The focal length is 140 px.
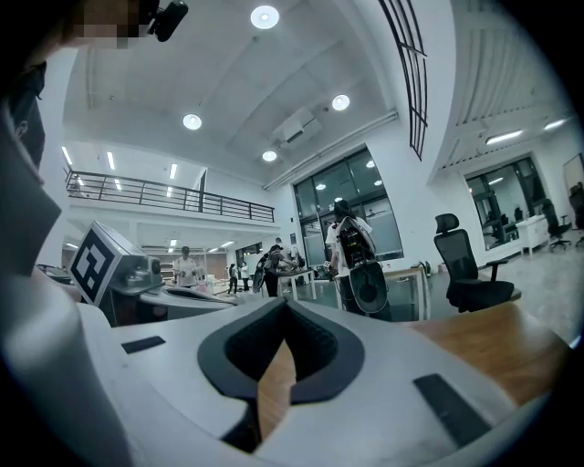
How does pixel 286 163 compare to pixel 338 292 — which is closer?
pixel 338 292

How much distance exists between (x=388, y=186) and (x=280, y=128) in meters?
3.487

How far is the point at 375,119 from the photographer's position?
9.760ft

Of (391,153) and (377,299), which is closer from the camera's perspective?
(377,299)

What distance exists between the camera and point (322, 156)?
4373 mm

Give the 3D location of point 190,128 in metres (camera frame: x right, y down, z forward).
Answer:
(-2.477, -2.591, 2.487)

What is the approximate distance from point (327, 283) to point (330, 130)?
16.423 ft

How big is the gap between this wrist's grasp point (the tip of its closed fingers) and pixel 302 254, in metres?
5.035

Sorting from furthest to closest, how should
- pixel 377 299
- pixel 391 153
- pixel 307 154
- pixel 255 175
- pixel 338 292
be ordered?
pixel 255 175 → pixel 307 154 → pixel 391 153 → pixel 338 292 → pixel 377 299

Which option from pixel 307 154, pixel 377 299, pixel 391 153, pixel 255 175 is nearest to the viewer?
pixel 377 299

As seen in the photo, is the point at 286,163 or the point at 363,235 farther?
the point at 286,163

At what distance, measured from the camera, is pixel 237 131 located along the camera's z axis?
3.719 metres

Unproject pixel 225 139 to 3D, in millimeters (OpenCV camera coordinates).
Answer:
(-2148, -3128, 3870)

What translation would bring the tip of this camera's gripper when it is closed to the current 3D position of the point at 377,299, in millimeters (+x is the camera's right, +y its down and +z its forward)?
(809, 568, 962)

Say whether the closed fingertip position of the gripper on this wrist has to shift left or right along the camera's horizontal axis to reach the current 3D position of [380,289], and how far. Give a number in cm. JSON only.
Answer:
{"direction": "right", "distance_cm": 83.5}

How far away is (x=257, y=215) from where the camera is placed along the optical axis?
536.1 centimetres

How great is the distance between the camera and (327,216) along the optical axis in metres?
4.647

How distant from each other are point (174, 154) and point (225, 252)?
4761mm

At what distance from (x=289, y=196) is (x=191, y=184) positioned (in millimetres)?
4524

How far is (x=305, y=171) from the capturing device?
15.924 ft

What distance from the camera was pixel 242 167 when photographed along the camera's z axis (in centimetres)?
493.7

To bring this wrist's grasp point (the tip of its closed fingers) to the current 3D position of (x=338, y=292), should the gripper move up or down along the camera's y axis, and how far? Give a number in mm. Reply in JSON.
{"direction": "down", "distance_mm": 619}

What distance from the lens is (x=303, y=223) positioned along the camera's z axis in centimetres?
528.7

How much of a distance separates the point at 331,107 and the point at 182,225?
17.683 feet

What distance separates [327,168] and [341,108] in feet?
6.955

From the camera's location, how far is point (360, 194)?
12.913 feet

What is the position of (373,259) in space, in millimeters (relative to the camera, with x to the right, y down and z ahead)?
(745, 244, 1105)
